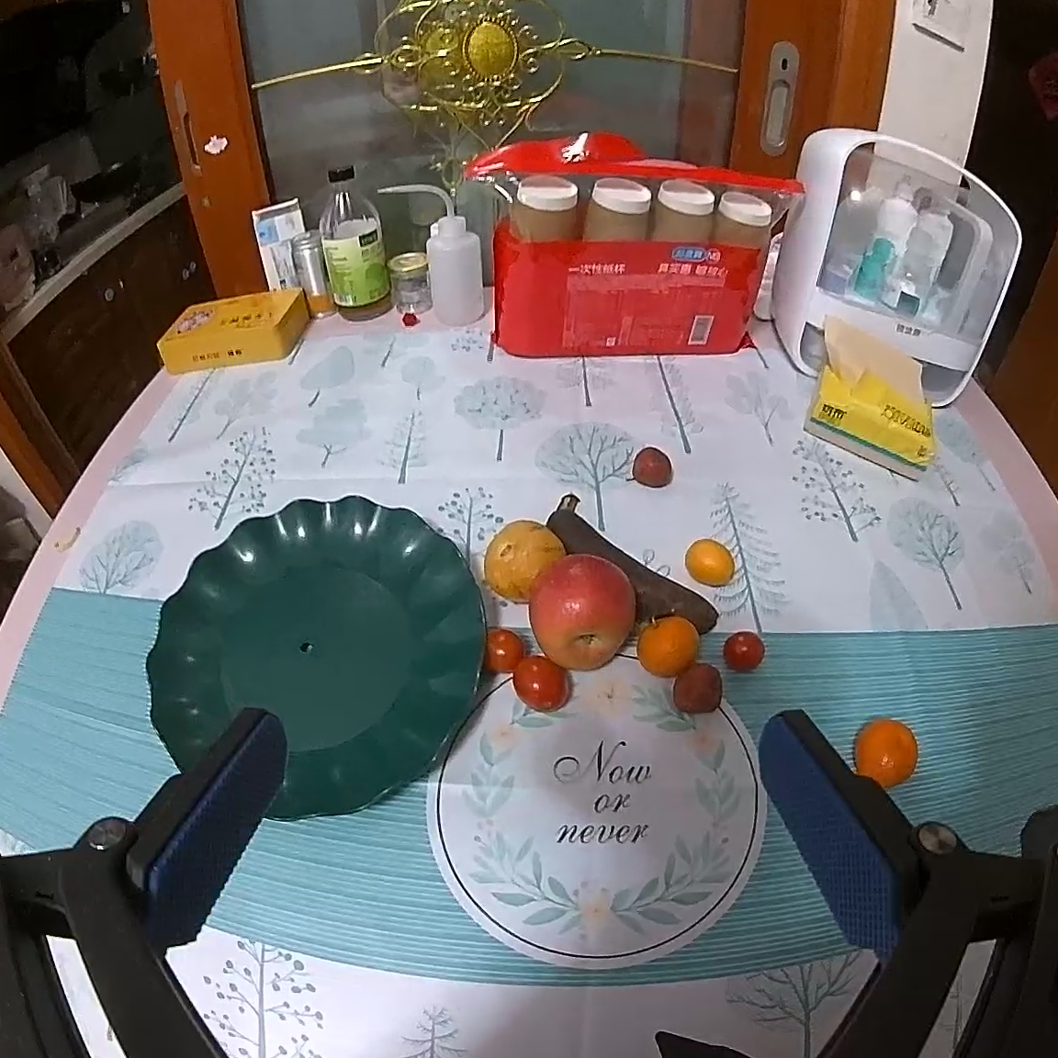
Right or left: which way would the green plate @ (338, 618) need to move to be horizontally centred in the frame? right
hey, in this photo is the green plate @ (338, 618) on the left or right side of the dark brown round fruit @ (695, 688)? left
Which way must the large red apple move to reach the green plate @ (338, 618), left or right? left
Is the large red apple too wide to fit between the fingers when they open to 33 millimetres? Reply YES or NO. YES
